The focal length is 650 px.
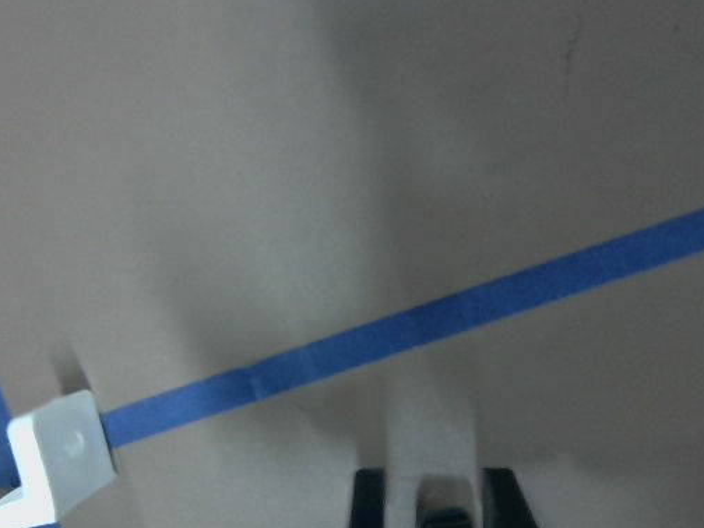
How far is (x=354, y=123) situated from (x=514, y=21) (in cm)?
4.5

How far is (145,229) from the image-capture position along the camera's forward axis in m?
0.169

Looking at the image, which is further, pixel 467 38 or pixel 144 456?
pixel 144 456

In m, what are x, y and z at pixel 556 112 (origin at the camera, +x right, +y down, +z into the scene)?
(0.049, -0.036, 0.154)

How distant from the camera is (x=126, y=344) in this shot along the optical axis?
173 millimetres

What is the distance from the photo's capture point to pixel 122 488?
17.8cm

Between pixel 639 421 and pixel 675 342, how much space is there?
2.2 centimetres

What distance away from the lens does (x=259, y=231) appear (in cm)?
16.6

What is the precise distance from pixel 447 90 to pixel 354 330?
0.064m

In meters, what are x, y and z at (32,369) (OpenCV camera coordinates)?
(-0.085, 0.028, 0.177)

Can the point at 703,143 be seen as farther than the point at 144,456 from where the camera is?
No

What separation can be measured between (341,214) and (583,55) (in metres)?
0.069

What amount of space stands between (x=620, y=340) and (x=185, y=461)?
0.119m

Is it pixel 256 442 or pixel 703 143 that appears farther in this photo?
pixel 256 442

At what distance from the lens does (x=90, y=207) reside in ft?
0.556

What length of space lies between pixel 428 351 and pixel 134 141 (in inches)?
3.58

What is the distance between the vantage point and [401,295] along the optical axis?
6.45 inches

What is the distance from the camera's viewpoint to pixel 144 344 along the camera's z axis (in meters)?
0.173

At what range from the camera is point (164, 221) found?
16.8 cm

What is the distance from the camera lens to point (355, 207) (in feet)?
0.533

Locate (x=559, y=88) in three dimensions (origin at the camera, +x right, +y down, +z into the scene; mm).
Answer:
(50, -42, 153)
